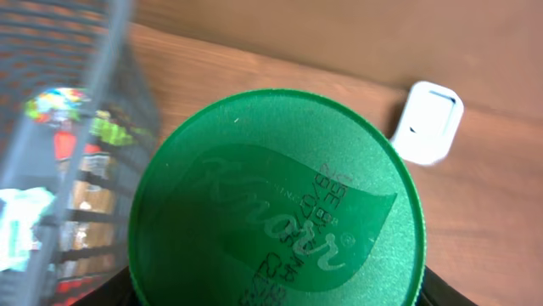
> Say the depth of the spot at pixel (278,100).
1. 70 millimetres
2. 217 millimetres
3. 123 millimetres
1
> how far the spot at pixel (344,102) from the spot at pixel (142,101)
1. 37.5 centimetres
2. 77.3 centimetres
1
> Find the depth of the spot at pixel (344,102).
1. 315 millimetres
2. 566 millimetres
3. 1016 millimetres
2
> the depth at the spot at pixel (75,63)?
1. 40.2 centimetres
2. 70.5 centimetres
1
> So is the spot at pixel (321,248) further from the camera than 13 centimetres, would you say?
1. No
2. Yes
1
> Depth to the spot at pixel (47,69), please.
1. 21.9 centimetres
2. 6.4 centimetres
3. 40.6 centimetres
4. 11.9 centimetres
3
